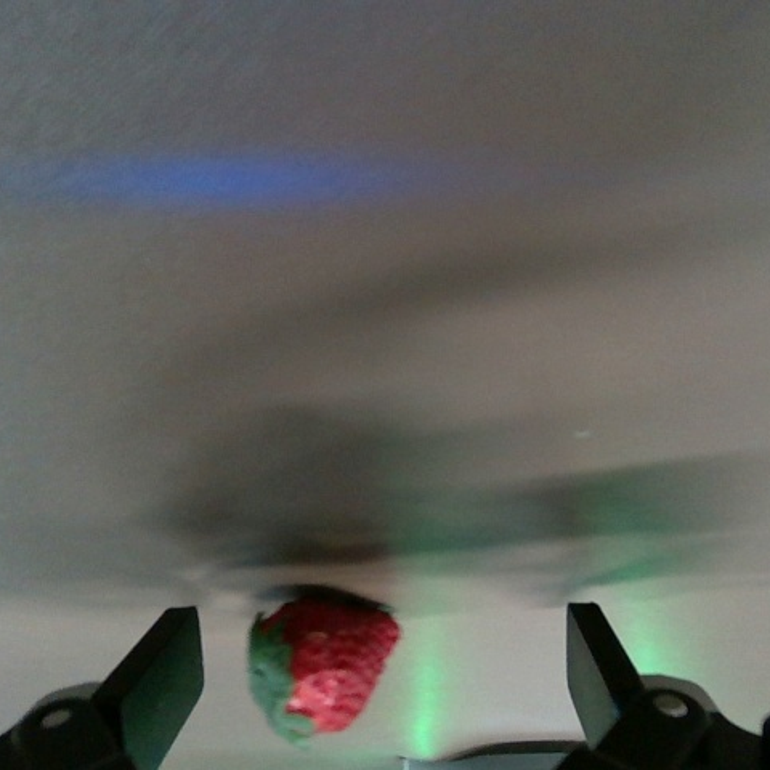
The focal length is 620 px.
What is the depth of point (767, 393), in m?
0.09
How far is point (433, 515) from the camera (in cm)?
11.6
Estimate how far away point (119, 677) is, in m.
0.12
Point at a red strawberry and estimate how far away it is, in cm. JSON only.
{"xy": [320, 650], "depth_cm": 14.0}
